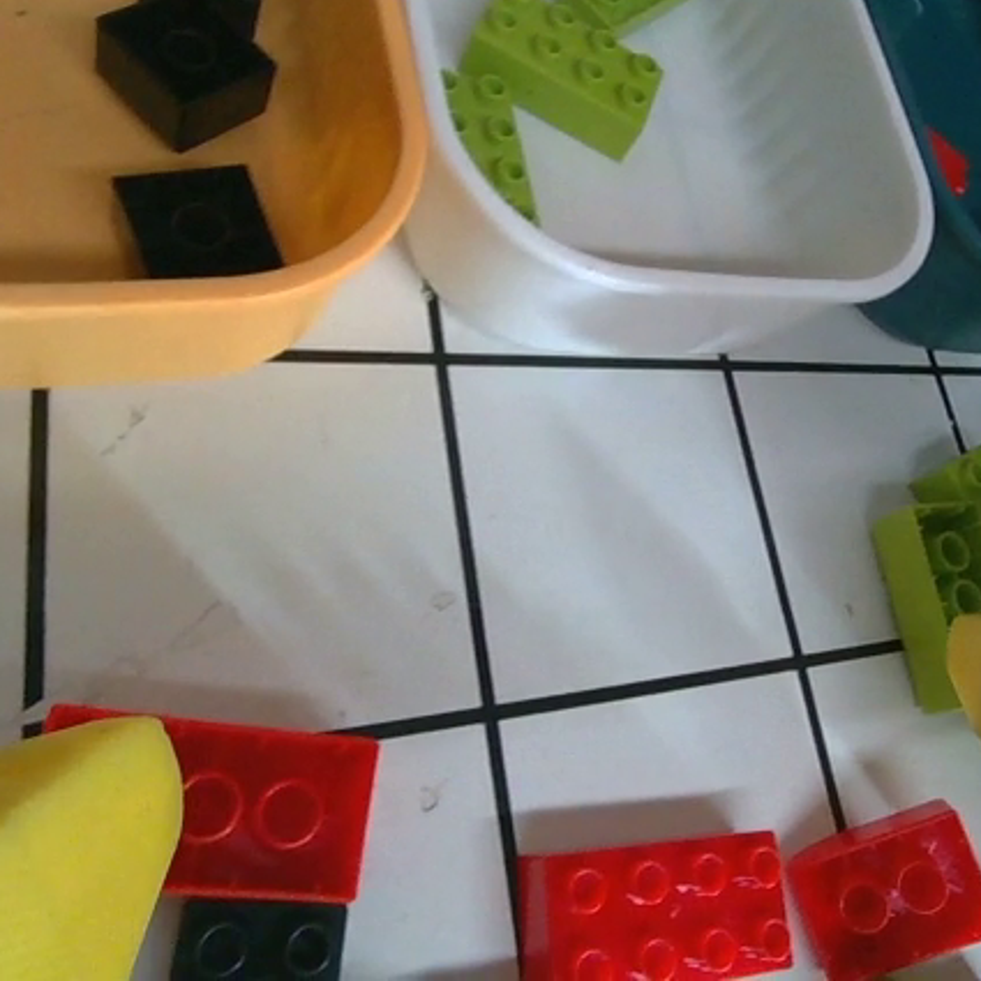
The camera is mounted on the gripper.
Told to pick the object farther left in the photo, which should the robot choose: the small square black plastic brick seen at column 195, row 220 or the green brick seen at column 564, row 70?
the small square black plastic brick

Where would you grab the small square black plastic brick seen at column 195, row 220, its left or right side, to pull it in toward the middle of the image?
right

If the camera had to dodge the white container seen at column 769, row 197, which way should it dodge, left or right?
left

If someone viewed this photo upside down, would the small square black plastic brick seen at column 195, row 220 look higher than the green brick seen at column 564, row 70 to them?
yes

